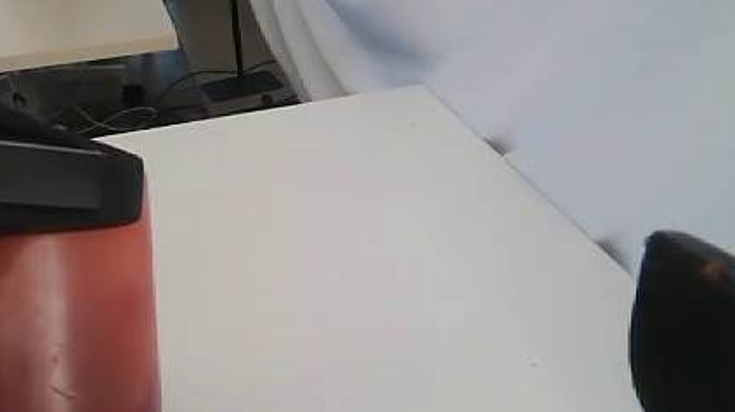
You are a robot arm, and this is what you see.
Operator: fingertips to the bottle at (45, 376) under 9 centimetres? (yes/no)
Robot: No
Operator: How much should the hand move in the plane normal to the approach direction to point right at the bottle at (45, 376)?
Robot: Left 6.4 centimetres / down 8.4 centimetres
